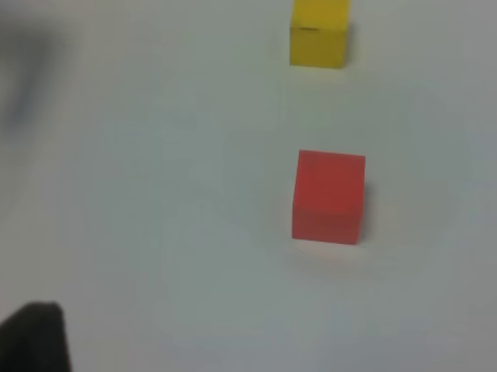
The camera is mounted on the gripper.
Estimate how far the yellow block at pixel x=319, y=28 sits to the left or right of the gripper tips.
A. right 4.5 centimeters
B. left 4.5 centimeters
A. right 4.5 centimeters
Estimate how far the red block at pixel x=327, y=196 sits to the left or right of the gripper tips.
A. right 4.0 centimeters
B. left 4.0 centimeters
A. right 4.0 centimeters
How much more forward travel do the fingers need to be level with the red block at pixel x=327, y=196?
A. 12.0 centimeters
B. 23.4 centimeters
B. 23.4 centimeters
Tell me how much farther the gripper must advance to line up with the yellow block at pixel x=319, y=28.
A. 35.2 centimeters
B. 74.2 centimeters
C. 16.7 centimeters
A. 35.2 centimeters
